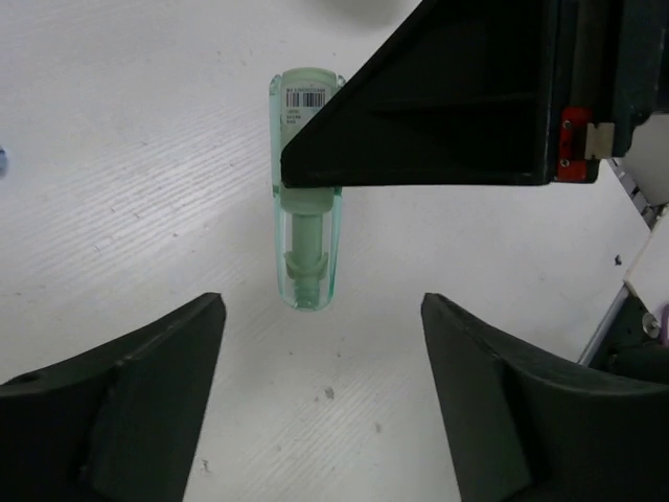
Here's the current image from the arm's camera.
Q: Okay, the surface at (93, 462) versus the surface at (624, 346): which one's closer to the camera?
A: the surface at (93, 462)
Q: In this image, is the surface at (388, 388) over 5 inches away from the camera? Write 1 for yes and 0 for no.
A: 1
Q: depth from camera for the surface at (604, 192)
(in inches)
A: 19.5 inches
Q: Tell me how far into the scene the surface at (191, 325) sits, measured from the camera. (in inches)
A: 4.6 inches
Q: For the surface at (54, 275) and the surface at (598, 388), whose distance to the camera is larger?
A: the surface at (54, 275)
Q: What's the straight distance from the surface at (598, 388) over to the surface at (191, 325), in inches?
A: 3.9 inches
